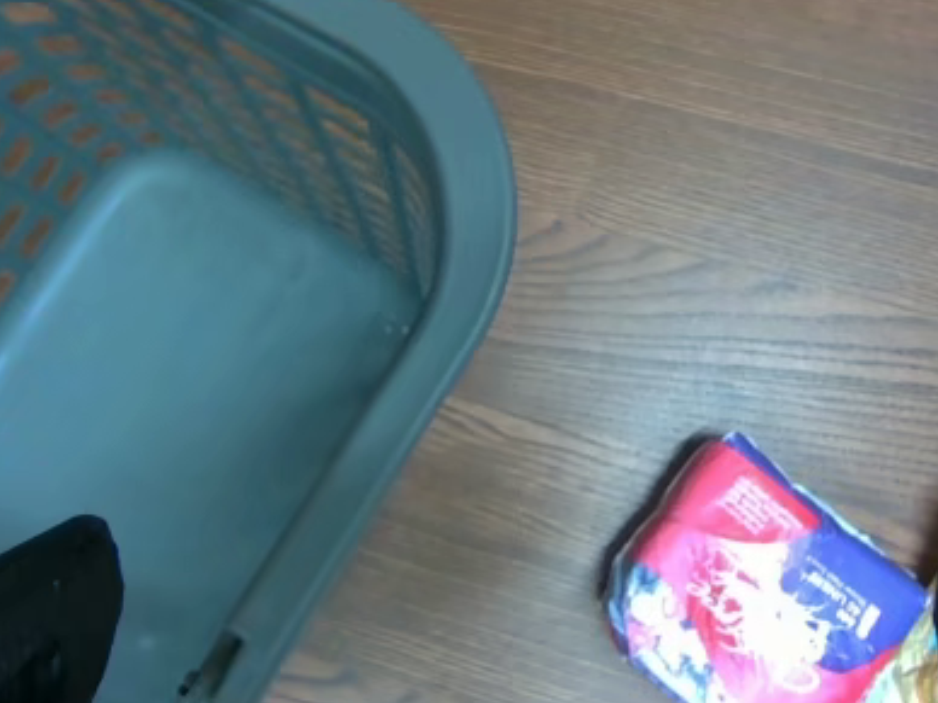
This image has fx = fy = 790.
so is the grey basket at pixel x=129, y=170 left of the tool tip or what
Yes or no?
yes

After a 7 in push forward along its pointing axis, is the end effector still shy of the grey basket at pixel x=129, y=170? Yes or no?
yes

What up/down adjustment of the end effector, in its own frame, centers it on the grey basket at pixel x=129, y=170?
down 2.8 in

